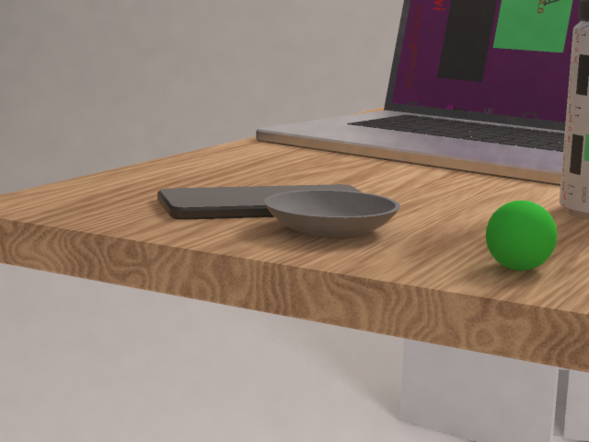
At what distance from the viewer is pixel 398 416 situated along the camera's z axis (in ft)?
7.345

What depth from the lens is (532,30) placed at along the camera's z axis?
3.854ft

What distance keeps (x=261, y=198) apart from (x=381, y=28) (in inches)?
116.64

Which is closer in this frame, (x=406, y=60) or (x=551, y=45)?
(x=551, y=45)

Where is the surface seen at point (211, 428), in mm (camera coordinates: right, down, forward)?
(-159, 395, 2153)

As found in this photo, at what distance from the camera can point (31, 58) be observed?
12.930ft

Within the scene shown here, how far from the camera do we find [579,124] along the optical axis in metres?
0.775

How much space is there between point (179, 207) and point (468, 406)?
1.477 meters

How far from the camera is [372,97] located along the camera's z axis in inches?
146.39

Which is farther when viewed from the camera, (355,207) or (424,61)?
(424,61)

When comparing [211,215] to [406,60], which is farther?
[406,60]

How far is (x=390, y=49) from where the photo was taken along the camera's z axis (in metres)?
3.673

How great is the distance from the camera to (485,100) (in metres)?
1.199

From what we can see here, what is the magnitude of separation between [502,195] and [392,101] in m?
0.425

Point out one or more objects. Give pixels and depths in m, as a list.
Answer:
- laptop [465, 92]: 1.214 m

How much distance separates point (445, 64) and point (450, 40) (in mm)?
27

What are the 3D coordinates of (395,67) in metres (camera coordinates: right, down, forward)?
(0.113, -0.172, 1.270)

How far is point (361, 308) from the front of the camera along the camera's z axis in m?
0.620
